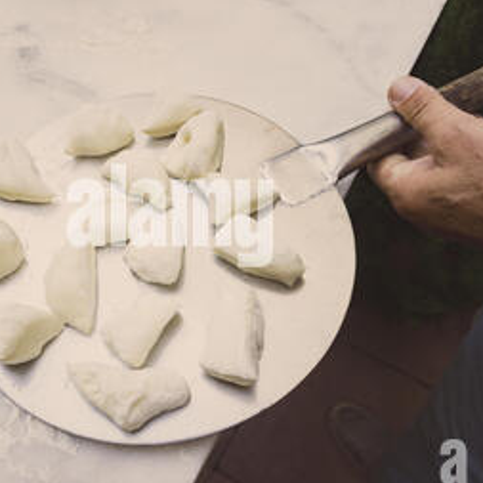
Input: What depth does the camera see the round white pizza peel at? Roughly is fine.
Output: 24 inches.
Input: Which one's nearer, pixel (88, 354) or pixel (482, 428)?
Output: Pixel (88, 354).
Input: Find the distance between the small dough piece at (130, 392) and the camera. Roughly is fine.
Output: 21 inches.
Input: Nearer to camera: pixel (218, 191), or pixel (0, 73)?
Output: Pixel (218, 191).
